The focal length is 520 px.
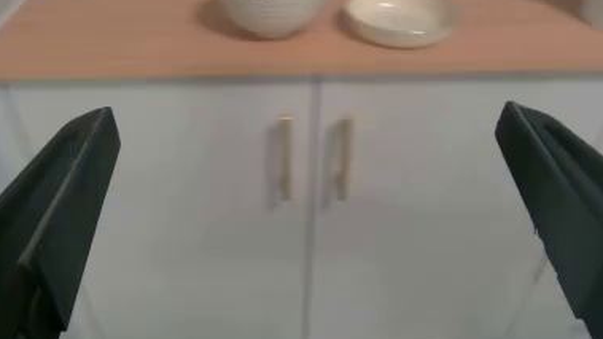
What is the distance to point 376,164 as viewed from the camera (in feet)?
2.339

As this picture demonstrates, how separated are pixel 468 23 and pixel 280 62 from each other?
26.8 centimetres

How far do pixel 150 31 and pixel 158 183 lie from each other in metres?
0.208

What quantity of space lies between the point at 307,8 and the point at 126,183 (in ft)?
1.120

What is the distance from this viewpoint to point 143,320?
922 millimetres

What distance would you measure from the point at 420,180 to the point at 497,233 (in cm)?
18.1

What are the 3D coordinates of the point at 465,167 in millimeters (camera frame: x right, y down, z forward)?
(225, -3, 729)

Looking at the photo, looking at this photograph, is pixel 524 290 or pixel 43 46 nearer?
pixel 43 46

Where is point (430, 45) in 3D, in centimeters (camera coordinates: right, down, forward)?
(15.2, -14.8, 61.5)

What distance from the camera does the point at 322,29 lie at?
2.112ft

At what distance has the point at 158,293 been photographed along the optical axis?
34.26 inches

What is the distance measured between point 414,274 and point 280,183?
12.04 inches

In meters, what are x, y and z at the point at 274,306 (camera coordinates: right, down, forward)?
(-0.049, 0.240, 0.920)

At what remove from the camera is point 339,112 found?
64.8 cm

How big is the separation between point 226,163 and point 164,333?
0.436 meters

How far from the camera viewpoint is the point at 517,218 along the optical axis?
804mm

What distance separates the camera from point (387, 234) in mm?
812

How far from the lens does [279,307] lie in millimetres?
925

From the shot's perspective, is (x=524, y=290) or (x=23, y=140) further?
(x=524, y=290)

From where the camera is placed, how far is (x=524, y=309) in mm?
973

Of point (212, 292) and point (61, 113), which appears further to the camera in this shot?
point (212, 292)
